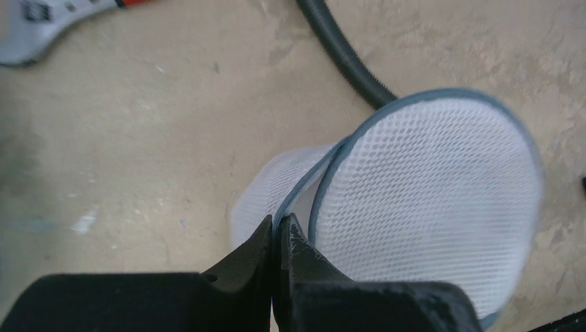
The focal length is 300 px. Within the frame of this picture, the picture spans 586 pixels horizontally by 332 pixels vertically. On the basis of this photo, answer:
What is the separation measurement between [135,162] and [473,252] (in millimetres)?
289

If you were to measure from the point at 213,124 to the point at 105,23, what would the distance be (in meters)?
0.138

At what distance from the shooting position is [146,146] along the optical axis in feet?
0.925

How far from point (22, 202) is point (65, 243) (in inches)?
2.05

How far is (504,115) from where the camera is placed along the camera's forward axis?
0.569ft

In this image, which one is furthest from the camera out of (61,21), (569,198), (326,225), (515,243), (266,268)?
(569,198)

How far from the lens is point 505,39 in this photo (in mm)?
355

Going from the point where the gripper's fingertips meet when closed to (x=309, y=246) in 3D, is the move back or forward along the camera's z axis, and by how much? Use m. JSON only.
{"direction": "back", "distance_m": 0.049}

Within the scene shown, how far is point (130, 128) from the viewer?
0.919 ft

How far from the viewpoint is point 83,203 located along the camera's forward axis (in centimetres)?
27.1

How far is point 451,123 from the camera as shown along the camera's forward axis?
16.4 cm

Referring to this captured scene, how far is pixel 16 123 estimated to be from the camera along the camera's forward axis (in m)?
0.264

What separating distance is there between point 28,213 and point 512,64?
53.7cm

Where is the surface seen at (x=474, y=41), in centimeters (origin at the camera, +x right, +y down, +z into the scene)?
(21.0, -15.0, 34.8)

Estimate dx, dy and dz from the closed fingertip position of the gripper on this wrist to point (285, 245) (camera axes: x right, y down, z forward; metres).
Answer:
(0.004, 0.001, -0.047)

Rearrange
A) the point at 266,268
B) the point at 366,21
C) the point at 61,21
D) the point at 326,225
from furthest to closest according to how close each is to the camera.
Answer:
1. the point at 366,21
2. the point at 61,21
3. the point at 326,225
4. the point at 266,268

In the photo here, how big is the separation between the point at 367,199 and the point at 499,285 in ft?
0.382

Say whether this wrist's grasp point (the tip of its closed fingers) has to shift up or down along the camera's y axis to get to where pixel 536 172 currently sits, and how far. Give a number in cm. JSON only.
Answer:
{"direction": "up", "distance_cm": 2.3}

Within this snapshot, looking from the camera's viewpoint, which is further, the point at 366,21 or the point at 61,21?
the point at 366,21

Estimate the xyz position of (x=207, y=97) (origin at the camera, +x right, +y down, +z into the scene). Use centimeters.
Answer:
(-8.9, -7.0, 29.3)

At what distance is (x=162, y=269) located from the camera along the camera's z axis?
11.07 inches

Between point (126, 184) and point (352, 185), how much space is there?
224 mm

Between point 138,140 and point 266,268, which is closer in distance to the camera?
point 266,268

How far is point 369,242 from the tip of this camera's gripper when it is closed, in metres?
0.059

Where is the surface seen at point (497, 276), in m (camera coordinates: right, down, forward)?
(0.132, 0.071, 0.194)

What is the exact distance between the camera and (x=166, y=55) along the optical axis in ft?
0.944

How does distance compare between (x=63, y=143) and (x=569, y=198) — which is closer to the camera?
(x=63, y=143)
